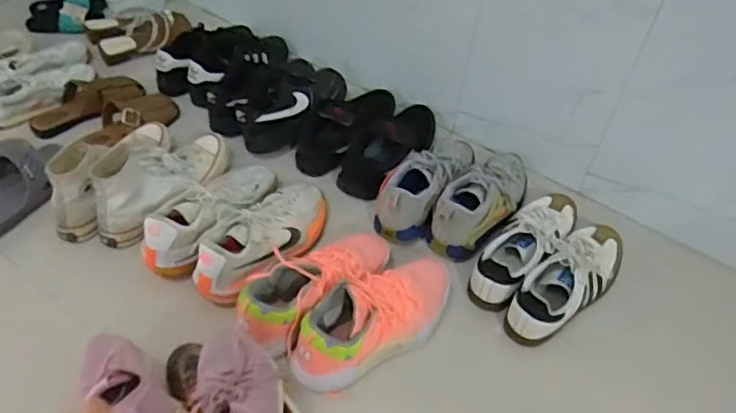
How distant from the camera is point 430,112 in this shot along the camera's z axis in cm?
141.8

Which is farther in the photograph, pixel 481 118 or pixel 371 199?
pixel 481 118

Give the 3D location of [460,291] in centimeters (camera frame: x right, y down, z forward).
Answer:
(17.0, 15.5, 109.3)

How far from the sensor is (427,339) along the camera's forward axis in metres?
1.001

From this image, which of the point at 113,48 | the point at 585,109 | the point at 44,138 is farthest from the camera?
the point at 113,48

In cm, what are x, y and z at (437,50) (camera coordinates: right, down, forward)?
(16.5, -37.1, 142.2)

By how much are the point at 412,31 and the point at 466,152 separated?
1.203 feet

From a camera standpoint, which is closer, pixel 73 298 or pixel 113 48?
pixel 73 298

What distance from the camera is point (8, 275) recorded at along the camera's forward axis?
117.0cm

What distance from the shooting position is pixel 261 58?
1487 mm

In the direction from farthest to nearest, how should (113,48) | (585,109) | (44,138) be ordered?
(113,48), (44,138), (585,109)

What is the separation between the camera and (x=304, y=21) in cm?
161.0

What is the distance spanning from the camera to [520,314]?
3.185ft

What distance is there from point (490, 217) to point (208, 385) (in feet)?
1.958

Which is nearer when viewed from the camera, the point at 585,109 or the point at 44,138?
the point at 585,109

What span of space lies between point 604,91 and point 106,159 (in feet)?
3.059

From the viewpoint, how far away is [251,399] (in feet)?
2.339

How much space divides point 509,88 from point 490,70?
60mm

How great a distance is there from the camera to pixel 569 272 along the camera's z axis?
3.363 feet

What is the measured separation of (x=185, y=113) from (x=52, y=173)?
1.370 feet

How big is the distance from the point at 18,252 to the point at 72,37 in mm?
725

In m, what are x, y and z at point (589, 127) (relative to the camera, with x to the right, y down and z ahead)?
(0.442, -0.157, 1.194)

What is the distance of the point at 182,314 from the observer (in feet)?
3.658
